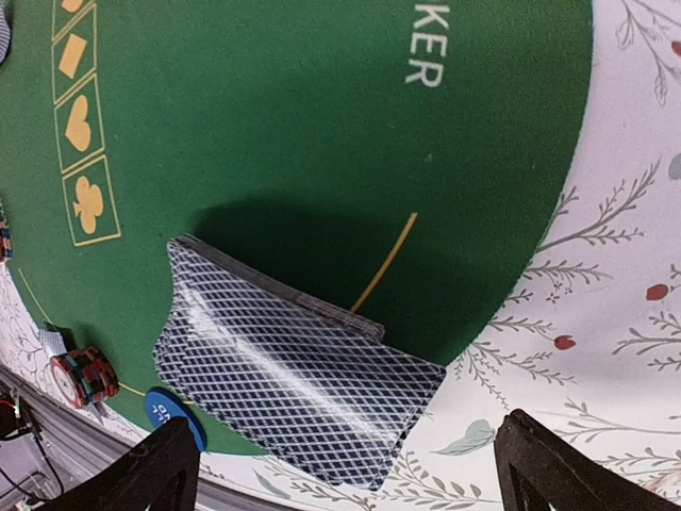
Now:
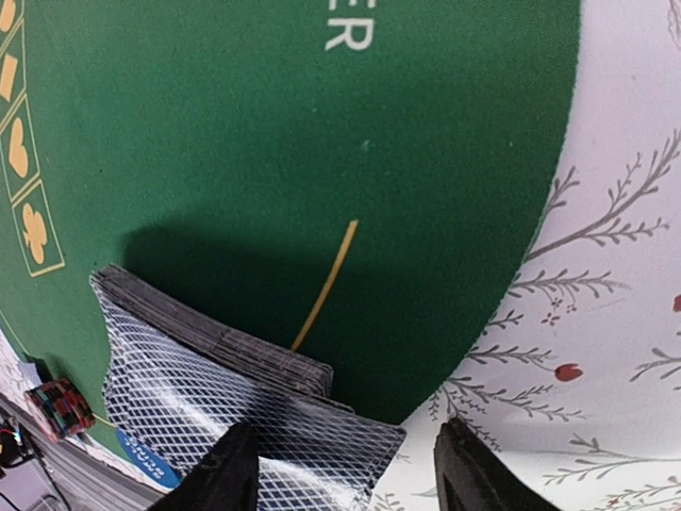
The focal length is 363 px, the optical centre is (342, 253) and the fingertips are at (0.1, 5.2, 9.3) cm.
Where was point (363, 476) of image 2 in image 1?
[406, 412]
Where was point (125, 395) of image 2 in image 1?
[180, 354]
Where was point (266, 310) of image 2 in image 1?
[332, 278]
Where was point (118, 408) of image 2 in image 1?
[171, 366]
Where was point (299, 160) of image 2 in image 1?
[375, 162]
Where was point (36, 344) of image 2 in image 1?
[65, 313]
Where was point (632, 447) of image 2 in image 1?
[614, 415]
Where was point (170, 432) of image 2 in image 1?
[228, 383]
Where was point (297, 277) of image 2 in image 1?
[363, 252]
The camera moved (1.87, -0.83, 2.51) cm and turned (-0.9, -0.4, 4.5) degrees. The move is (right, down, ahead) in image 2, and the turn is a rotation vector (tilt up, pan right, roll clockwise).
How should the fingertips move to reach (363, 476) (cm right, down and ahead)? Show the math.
Match in image 1: (406, 412)
Lens distortion: too large to triangulate
Depth ~ 7.8 cm
Right of the camera ~ 0.5 cm
Down from the camera ~ 5.5 cm
Offset = (right, down, depth) - fingertips = (0.5, 5.5, 7.8) - (0.1, 5.2, 9.3) = (0.4, 0.3, -1.5) cm
Would the fingertips close on that exact spot? yes
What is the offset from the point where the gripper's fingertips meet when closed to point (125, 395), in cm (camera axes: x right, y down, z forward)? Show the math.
Match in image 1: (180, 354)
Lens distortion: too large to triangulate
Depth ~ 10.0 cm
Right of the camera ~ -7.3 cm
Down from the camera ~ 4.7 cm
Offset = (right, down, depth) - fingertips = (-7.3, 4.7, 10.0) - (0.1, 5.2, 9.3) = (-7.4, -0.5, 0.7) cm
Would the fingertips close on that exact spot? no
